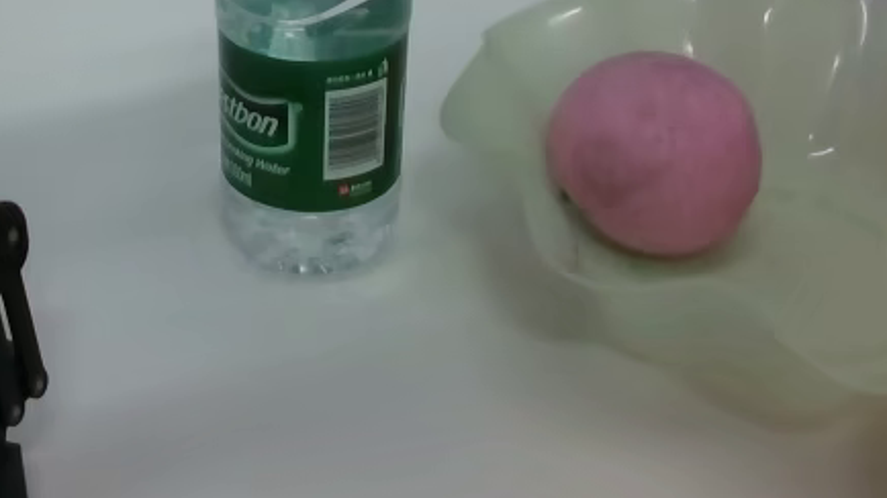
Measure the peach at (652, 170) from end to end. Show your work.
True span ≈ 6.5 cm
Opposite edges: (652, 52), (652, 256)
Span in the image = 256 - 52 = 204 px
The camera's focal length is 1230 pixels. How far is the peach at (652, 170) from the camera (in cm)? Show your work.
Distance from the camera = focal length × true span / span in the image = 1230 × 6.5 / 204 = 39.2 cm
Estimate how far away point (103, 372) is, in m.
0.360
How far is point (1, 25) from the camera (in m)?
0.558
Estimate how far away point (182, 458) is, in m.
0.331
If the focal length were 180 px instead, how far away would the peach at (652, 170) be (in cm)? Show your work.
Distance from the camera = focal length × true span / span in the image = 180 × 6.5 / 204 = 5.7 cm
